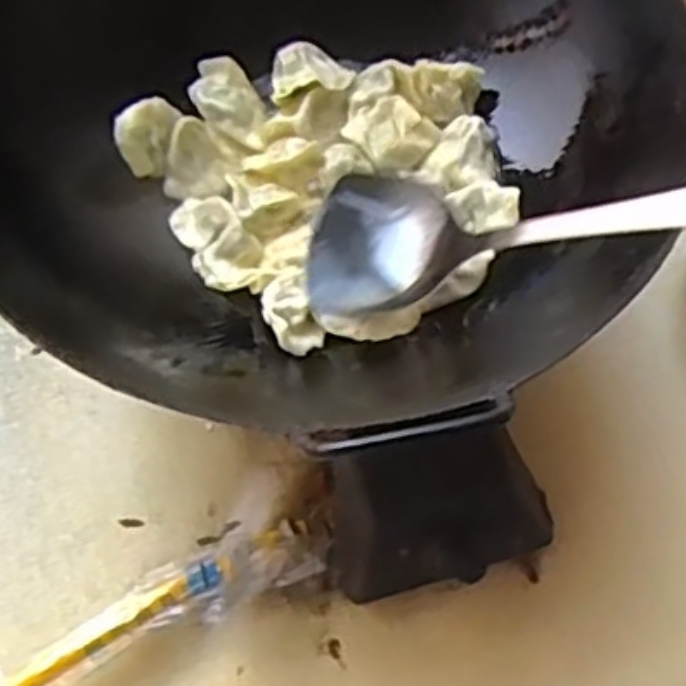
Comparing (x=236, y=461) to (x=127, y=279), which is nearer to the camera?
(x=127, y=279)

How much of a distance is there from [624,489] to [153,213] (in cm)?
37.2

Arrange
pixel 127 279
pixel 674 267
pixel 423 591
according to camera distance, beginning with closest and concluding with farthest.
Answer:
pixel 127 279 → pixel 423 591 → pixel 674 267

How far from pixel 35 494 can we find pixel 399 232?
33.5 cm

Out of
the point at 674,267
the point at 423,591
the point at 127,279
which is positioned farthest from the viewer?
the point at 674,267

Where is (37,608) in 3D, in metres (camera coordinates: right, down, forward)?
(-0.200, 0.176, 0.655)

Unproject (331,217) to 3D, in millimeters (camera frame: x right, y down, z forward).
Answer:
(-5, -72, 569)

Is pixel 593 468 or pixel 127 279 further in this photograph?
pixel 593 468

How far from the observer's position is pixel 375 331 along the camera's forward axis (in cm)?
59.3

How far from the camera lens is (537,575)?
651 mm

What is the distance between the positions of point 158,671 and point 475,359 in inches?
11.53

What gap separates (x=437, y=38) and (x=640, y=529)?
14.60 inches

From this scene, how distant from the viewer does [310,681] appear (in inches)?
24.85

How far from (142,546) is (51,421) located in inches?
4.63

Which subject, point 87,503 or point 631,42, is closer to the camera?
point 631,42

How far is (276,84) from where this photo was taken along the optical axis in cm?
67.4

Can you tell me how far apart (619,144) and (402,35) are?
178 mm

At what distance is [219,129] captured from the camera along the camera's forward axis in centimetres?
65.9

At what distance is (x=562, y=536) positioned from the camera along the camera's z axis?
660 mm

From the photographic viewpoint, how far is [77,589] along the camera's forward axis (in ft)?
2.167

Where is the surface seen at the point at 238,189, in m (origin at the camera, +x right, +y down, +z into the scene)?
(-0.066, -0.099, 0.644)

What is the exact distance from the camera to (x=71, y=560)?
0.670 metres

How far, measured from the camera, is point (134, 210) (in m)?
0.642
